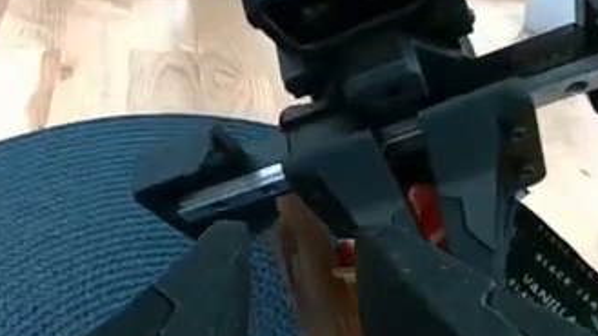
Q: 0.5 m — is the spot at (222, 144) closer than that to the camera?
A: Yep
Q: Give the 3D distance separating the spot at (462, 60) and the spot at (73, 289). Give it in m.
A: Roughly 0.186 m
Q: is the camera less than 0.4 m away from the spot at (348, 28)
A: Yep
